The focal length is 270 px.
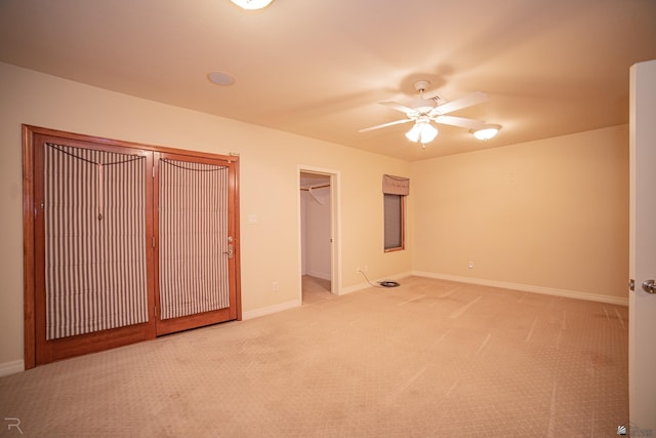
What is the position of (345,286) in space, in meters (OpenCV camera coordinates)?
(0.32, 1.20, 4.72)

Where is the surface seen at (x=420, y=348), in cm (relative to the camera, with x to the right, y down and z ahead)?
(91, 127, 263)

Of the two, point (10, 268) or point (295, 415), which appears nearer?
point (295, 415)

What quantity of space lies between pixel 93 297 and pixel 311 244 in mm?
4365

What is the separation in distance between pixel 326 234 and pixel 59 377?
4.59 m

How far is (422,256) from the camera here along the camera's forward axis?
6.00m

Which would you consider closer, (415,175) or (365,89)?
(365,89)

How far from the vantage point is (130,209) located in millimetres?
2750

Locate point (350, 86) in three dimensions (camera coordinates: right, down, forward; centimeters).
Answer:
(21, -127, 256)

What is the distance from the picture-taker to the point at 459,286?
5020 millimetres

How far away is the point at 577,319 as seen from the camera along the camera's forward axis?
3314mm

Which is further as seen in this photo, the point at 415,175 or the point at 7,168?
the point at 415,175

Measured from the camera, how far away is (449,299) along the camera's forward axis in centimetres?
425

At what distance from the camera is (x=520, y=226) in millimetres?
4707

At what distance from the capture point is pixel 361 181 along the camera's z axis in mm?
5043

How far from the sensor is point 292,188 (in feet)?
13.0

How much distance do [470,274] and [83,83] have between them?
6284mm

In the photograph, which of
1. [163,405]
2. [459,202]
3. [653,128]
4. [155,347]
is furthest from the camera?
[459,202]

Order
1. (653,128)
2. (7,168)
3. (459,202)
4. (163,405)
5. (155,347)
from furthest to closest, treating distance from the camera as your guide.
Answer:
1. (459,202)
2. (155,347)
3. (7,168)
4. (163,405)
5. (653,128)

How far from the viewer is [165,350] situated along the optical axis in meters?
2.64

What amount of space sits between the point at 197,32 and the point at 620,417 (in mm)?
3711

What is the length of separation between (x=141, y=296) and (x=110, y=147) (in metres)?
1.55

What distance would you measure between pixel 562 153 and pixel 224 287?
548 centimetres
